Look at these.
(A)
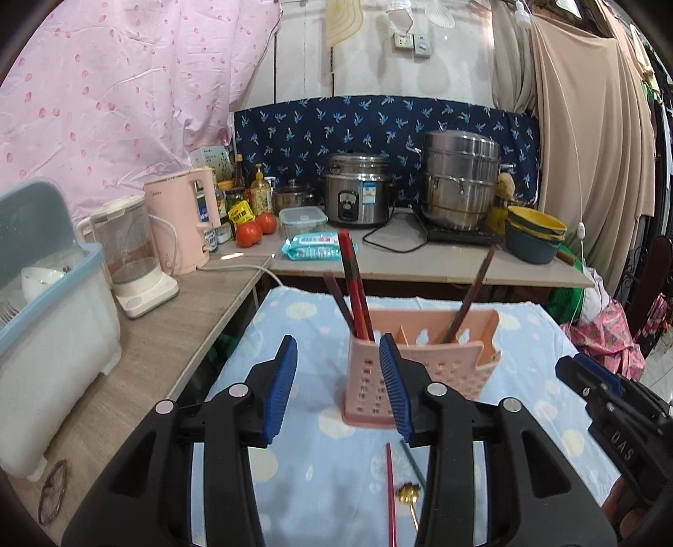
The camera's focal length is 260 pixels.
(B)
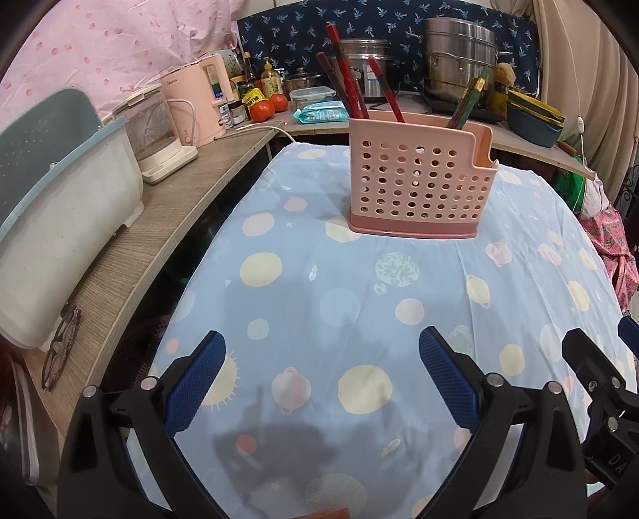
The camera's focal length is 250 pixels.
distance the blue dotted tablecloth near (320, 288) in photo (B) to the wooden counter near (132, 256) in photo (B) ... 11in.
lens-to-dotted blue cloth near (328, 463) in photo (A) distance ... 10in.
